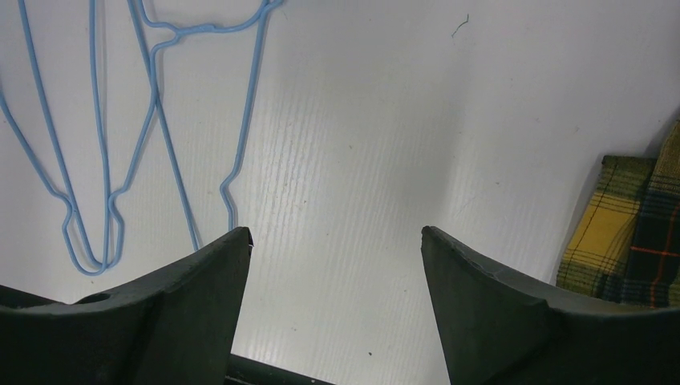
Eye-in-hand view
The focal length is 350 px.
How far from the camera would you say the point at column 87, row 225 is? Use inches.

Estimated at 13 in.

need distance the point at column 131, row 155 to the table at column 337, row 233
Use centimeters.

They're about 19 cm apart.

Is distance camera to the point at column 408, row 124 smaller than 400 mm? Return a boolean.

True

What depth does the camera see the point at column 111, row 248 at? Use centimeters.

33 cm, roughly.

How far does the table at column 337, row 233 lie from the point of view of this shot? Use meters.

Estimated at 0.28 m.

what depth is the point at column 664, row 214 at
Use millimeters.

The depth is 216 mm.

